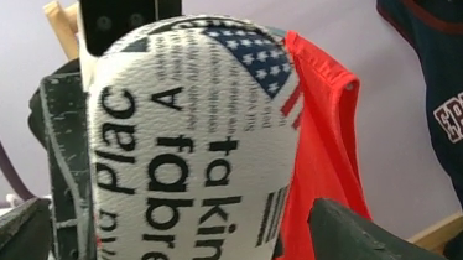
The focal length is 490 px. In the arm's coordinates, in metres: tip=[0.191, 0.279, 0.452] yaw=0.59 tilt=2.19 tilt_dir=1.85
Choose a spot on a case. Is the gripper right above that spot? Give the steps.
Case: at (185, 190)
Spot straight below the gripper: (200, 246)
Offset right in the image ≈ 0.005 m (as if seen from straight overhead; perspective puts the point's pixel left of the landing spot)
Offset up in the image ≈ -0.014 m (as if seen from straight overhead; perspective puts the point's pixel above the landing spot)
Image right, in the arm's axes = (cos(yaw), sin(yaw)) = (cos(0.59), sin(0.59)) = (0.831, 0.556)
Image up, in the arm's axes = (-sin(yaw), cos(yaw)) = (-0.556, 0.831)
Move = offset right × image right + offset up × image up = 0.005 × (0.831, 0.556) + (-0.014) × (-0.556, 0.831) = (0.012, -0.009) m
New position = tip + move = (0.191, 0.279) + (0.012, -0.009) = (0.203, 0.270) m
Distance to move = √(0.012² + (-0.009)²) = 0.015 m
Lined up (within 0.02 m)? 0.015 < 0.02, so yes
